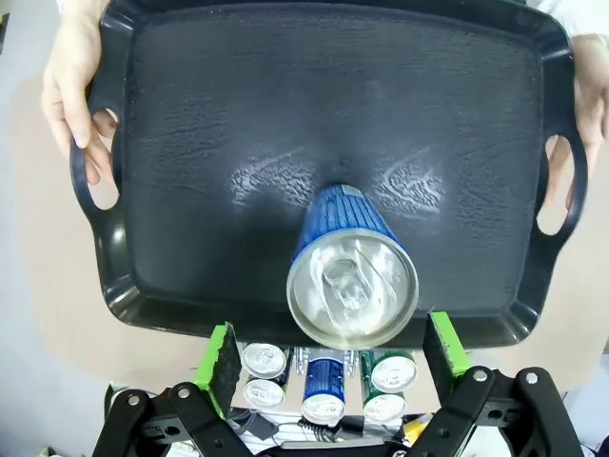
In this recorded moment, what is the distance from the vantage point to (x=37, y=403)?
142.4 centimetres

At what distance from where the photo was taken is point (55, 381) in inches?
52.43

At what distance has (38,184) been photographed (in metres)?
0.47

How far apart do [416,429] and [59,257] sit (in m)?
0.81

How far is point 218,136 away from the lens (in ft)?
1.01

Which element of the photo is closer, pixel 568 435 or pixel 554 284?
pixel 568 435

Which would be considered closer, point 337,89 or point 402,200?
point 337,89

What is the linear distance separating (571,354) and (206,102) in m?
0.71

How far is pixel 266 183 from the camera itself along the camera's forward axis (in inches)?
12.76

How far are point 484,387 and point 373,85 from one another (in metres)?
0.27

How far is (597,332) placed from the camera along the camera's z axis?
0.48 metres

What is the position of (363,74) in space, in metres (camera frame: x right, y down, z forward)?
(0.048, -0.155, 0.286)

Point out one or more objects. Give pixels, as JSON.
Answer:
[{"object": "can", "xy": [350, 286]}]

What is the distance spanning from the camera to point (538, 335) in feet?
1.59

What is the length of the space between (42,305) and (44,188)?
0.25 meters

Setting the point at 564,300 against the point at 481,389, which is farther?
the point at 564,300

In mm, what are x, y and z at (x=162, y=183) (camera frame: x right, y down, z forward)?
(-152, -63, 327)

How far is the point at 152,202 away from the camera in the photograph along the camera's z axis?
33.4 centimetres
